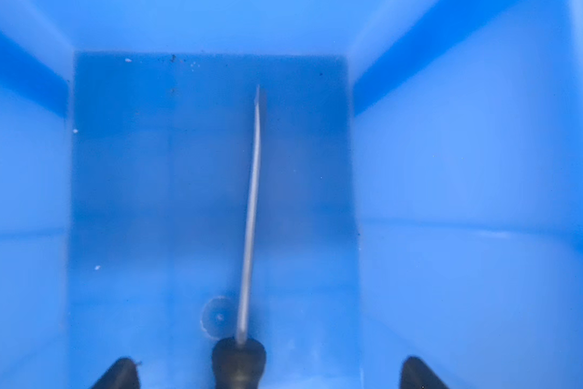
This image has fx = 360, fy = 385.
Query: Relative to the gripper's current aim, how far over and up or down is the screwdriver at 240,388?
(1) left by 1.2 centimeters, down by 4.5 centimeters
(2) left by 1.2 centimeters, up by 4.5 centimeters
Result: 1
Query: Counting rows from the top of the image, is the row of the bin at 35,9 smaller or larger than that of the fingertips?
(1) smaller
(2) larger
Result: 1
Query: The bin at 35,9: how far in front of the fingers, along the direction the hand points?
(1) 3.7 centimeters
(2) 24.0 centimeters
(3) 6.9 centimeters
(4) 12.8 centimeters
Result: 3
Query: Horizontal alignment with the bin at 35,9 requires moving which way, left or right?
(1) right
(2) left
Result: 2
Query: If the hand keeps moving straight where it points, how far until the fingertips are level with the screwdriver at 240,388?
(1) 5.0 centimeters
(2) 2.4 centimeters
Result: 2
